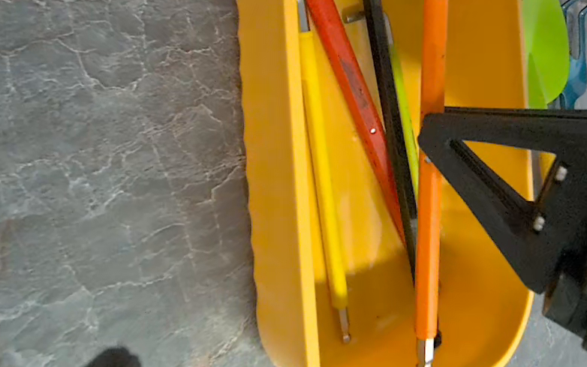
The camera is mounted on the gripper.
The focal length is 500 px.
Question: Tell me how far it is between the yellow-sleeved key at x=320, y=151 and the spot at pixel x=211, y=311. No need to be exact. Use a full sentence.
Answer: From the yellow-sleeved key at x=320, y=151 to the spot at pixel x=211, y=311 it is 0.09m.

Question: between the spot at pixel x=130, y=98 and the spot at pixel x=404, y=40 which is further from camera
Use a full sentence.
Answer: In terms of distance to the camera, between the spot at pixel x=130, y=98 and the spot at pixel x=404, y=40 the larger belongs to the spot at pixel x=404, y=40.

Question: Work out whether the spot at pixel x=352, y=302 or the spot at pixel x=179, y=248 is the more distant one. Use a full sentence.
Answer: Measured from the camera, the farther of the spot at pixel x=352, y=302 and the spot at pixel x=179, y=248 is the spot at pixel x=352, y=302.

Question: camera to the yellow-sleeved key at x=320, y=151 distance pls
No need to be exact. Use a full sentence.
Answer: Along the camera's viewing axis, the yellow-sleeved key at x=320, y=151 is 0.27m out.

